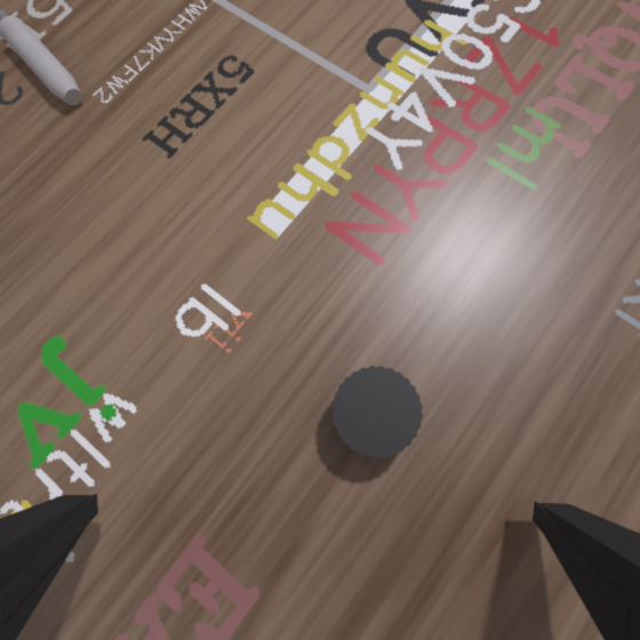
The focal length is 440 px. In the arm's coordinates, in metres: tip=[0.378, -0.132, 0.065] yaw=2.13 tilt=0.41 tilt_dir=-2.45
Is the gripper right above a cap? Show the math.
Cap: at (377, 412)
Where the gripper would land: (318, 499)
Error right in the image ≈ 0.014 m
Error up in the image ≈ 0.021 m
Image right, in the arm's axes = (cos(yaw), sin(yaw)) = (cos(2.13), sin(2.13)) = (-0.531, 0.848)
Image up, in the arm's axes = (-sin(yaw), cos(yaw)) = (-0.848, -0.531)
Move = error right × image right + error up × image up = 0.014 × (-0.531, 0.848) + 0.021 × (-0.848, -0.531) = (-0.025, 0.001) m
Target = tip + move = (0.378, -0.132) + (-0.025, 0.001) = (0.353, -0.131) m
Distance to move = √((-0.025)² + 0.001²) = 0.025 m
Lined up (within 0.02 m)? 0.025 ≥ 0.02, so no
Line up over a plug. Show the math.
Plug: at (39, 58)
Where the gripper would land: (318, 499)
Error right in the image ≈ -0.094 m
Error up in the image ≈ 0.133 m
Image right, in the arm's axes = (cos(yaw), sin(yaw)) = (cos(2.13), sin(2.13)) = (-0.531, 0.848)
Image up, in the arm's axes = (-sin(yaw), cos(yaw)) = (-0.848, -0.531)
Move = error right × image right + error up × image up = -0.094 × (-0.531, 0.848) + 0.133 × (-0.848, -0.531) = (-0.063, -0.150) m
Target = tip + move = (0.378, -0.132) + (-0.063, -0.150) = (0.315, -0.282) m
Distance to move = √((-0.063)² + (-0.150)²) = 0.163 m
Lined up to begin with (within 0.02 m)? 0.163 ≥ 0.02, so no
